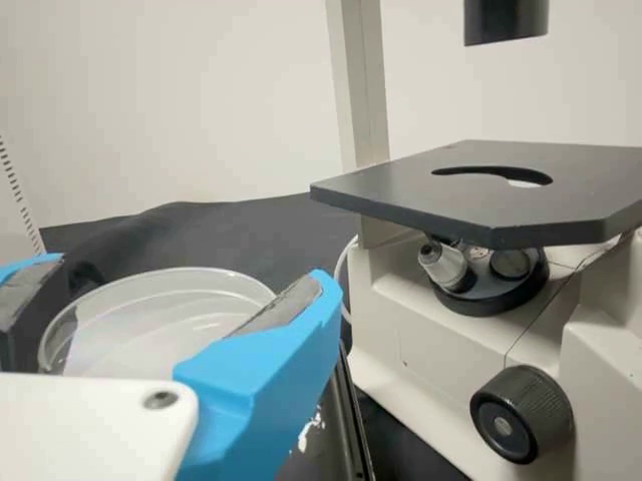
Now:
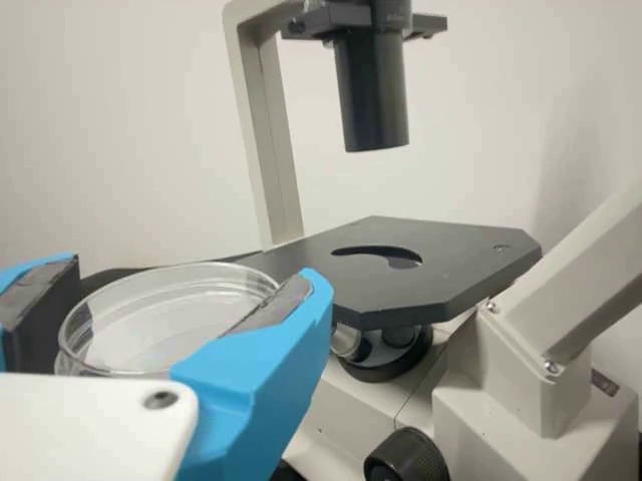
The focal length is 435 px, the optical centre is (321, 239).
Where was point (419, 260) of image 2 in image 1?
[549, 179]
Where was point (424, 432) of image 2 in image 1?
[545, 371]
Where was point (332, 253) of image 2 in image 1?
[432, 172]
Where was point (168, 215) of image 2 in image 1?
[233, 152]
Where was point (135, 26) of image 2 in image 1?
out of view
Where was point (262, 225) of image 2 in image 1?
[347, 148]
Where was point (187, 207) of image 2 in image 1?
[251, 144]
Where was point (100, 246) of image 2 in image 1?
[170, 181]
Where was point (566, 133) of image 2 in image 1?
out of view
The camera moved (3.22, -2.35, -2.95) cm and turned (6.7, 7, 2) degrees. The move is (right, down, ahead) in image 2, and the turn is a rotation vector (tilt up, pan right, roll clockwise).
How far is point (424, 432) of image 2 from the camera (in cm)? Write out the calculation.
Same point in image 1: (545, 371)
Lens distortion: small
Corrected for the turn = (545, 371) rotated by (-6.7, -7, -2) degrees = (494, 413)
Parallax in x = 494 - 424 = 70 px
Pixels from centre = 494 - 321 = 173 px
Depth = (focal length * move right - pixels from centre * move ahead) / parallax = (435 * 3.22 - 173 * (-2.95)) / 70 = (1400.7 - (-510.35)) / 70 = 1911.05 / 70 = 27.3 cm
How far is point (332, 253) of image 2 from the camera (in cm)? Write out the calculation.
Same point in image 1: (432, 172)
Lens distortion: small
Corrected for the turn = (432, 172) rotated by (-6.7, -7, -2) degrees = (374, 222)
Parallax in x = 374 - 332 = 42 px
Pixels from centre = 374 - 321 = 53 px
Depth = (focal length * move right - pixels from centre * move ahead) / parallax = (435 * 3.22 - 53 * (-2.95)) / 42 = (1400.7 - (-156.35)) / 42 = 1557.05 / 42 = 37.1 cm
